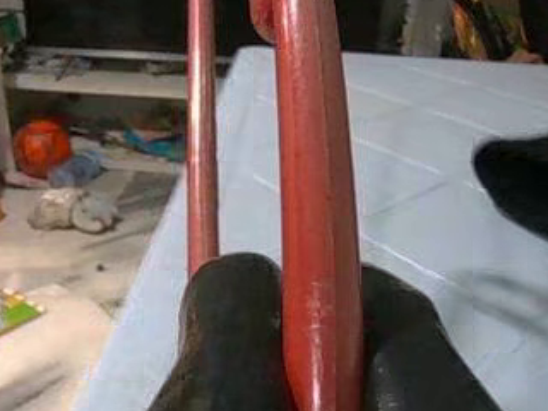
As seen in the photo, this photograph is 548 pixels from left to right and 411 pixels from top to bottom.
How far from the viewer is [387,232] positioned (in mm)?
365

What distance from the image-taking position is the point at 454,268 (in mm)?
331

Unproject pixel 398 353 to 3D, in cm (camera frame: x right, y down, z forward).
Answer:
(1.2, 1.4, 6.7)

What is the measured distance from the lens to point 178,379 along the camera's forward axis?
6.8 centimetres

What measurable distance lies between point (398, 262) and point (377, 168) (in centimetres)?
13.0

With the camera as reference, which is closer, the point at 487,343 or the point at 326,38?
the point at 326,38

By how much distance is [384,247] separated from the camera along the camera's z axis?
1.138ft

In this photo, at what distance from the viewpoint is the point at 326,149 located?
0.251 ft

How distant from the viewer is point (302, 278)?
0.070m

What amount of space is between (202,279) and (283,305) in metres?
0.018

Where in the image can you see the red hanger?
(307, 175)

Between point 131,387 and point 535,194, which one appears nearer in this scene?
point 131,387

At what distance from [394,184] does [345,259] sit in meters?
0.365

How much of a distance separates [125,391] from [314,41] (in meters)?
0.180

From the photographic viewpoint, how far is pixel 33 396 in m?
1.258

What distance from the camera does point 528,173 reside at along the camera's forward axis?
375 mm

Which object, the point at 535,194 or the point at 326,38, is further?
the point at 535,194

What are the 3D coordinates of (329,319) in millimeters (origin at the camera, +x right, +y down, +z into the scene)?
(5, 11, 67)
